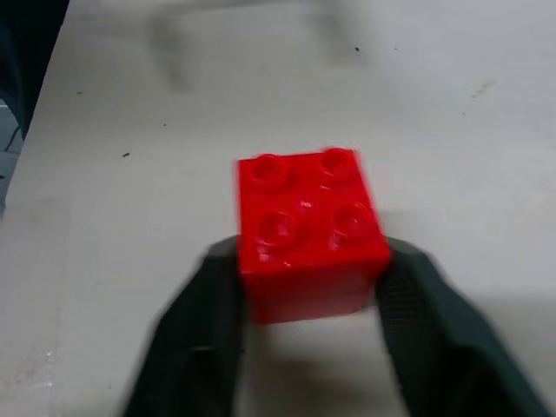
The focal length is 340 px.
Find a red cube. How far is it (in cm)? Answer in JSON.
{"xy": [314, 245], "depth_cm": 7.5}
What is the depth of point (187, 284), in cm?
7.4
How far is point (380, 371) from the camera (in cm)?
8.6
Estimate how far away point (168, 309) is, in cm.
6.8
